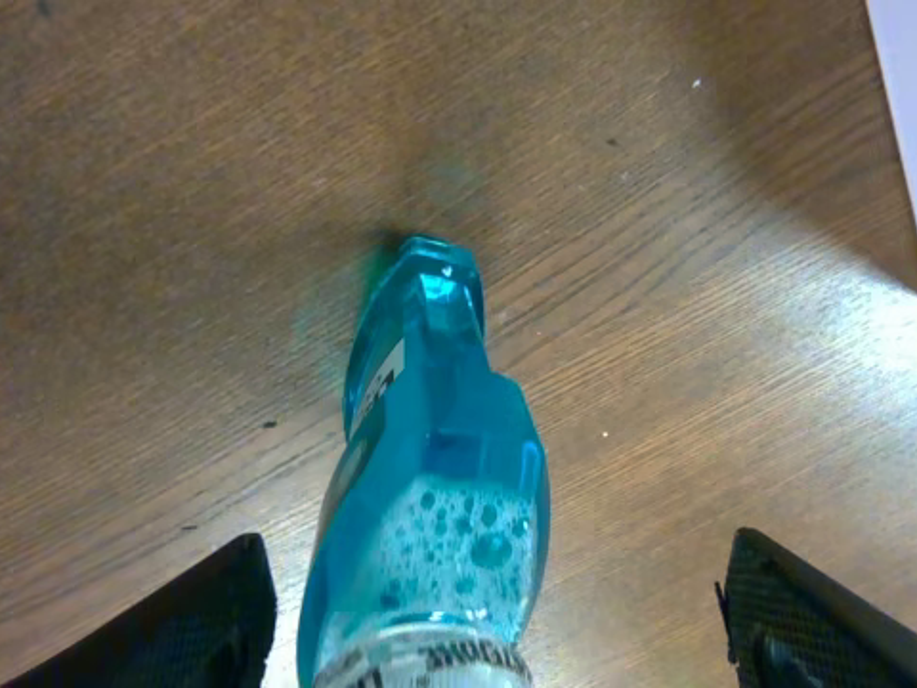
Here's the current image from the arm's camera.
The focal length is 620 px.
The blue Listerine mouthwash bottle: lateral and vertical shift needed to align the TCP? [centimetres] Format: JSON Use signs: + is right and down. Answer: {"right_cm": -1.0, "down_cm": -0.6}
